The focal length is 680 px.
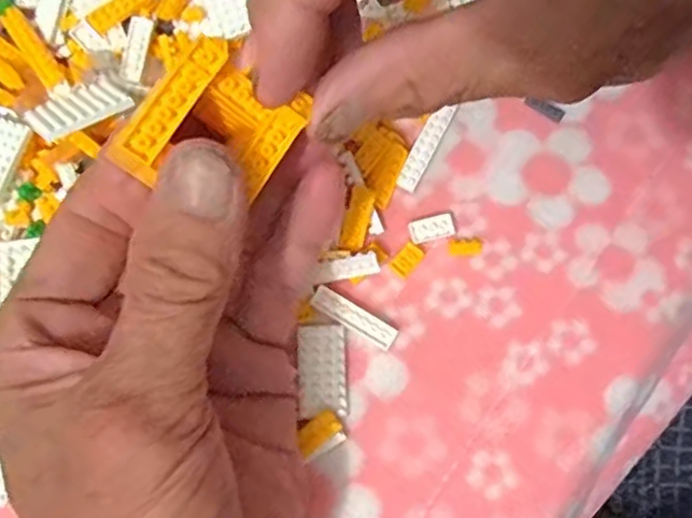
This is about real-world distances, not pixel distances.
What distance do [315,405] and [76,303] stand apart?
0.087 metres

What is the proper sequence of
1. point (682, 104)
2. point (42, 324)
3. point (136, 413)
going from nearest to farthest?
point (136, 413), point (42, 324), point (682, 104)

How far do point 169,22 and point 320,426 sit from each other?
16.4 centimetres

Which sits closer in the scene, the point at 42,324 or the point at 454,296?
the point at 42,324

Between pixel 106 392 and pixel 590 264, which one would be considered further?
pixel 590 264

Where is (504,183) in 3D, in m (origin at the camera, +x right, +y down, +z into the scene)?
(0.060, -0.029, 0.254)

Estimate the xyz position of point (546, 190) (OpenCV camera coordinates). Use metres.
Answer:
(0.076, -0.026, 0.252)

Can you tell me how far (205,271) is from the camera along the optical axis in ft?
0.498

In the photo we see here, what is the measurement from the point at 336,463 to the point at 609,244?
127 mm

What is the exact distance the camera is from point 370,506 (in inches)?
8.93

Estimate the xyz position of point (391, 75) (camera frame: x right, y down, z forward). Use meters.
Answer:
(0.011, -0.043, 0.157)

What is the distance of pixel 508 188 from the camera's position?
253 millimetres

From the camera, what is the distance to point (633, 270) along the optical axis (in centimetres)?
24.4

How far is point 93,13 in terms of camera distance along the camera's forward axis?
0.857 ft

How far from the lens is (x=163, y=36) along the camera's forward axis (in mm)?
262

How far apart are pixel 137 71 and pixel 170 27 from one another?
0.022 metres

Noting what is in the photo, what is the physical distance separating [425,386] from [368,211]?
0.065 m

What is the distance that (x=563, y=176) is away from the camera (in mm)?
253

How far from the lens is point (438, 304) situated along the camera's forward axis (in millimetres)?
243

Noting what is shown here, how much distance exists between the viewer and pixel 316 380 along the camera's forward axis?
0.234 metres

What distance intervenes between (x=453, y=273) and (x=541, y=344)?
0.040 metres

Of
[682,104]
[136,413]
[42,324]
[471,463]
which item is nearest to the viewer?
[136,413]

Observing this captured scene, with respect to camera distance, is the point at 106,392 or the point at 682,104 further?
the point at 682,104
